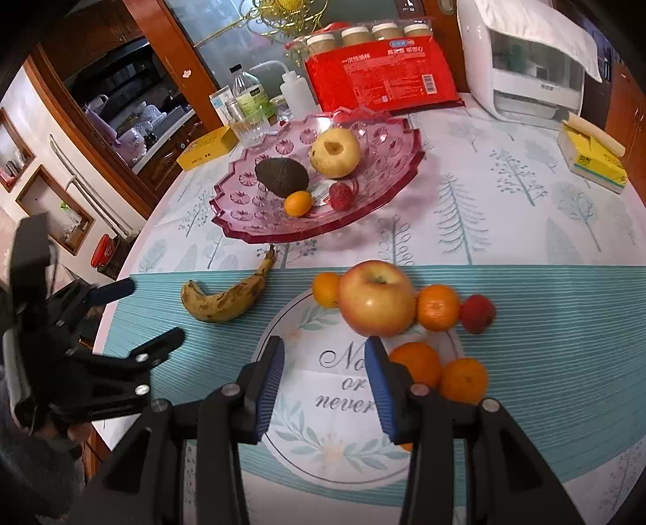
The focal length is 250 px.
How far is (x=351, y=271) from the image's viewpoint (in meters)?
0.192

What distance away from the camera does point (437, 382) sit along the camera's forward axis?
6.14 inches

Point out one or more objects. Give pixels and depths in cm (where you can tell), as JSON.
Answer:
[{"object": "red berry", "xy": [477, 313], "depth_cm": 16.8}, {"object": "yellow apple", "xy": [335, 152], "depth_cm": 29.5}, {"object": "white appliance", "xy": [525, 69]}, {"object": "red-yellow apple", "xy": [376, 297], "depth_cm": 17.1}, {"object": "yellow box", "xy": [206, 148], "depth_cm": 52.0}, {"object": "avocado", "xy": [281, 176], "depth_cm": 30.1}]

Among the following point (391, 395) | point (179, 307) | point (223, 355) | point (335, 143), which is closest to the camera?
point (391, 395)

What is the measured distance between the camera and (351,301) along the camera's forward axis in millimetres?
180

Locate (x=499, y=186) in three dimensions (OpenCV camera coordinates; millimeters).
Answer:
(231, -121, 249)

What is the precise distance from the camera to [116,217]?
1.089 metres

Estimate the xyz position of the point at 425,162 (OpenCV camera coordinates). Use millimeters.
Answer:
(147, -167, 307)

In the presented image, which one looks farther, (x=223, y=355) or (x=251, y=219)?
(x=251, y=219)

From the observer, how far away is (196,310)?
258 millimetres

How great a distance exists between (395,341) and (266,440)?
153mm

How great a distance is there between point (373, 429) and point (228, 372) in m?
0.160

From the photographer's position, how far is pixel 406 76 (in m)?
0.325

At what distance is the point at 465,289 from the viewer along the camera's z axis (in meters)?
0.207

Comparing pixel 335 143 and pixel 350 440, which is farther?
pixel 335 143

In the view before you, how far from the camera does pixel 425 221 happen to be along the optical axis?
0.257m

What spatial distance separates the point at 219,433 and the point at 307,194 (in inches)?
11.20

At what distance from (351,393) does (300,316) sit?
0.094 m
